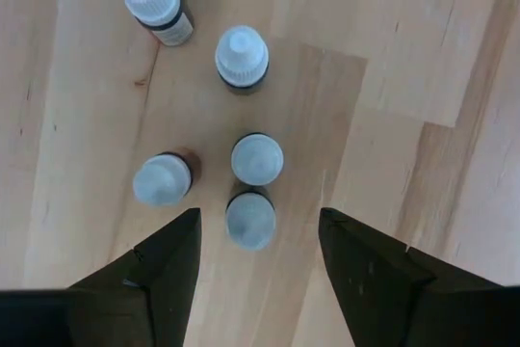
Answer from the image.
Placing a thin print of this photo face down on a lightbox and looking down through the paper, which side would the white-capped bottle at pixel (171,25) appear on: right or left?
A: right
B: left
A
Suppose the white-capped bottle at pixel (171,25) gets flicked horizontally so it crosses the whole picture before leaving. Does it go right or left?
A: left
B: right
B
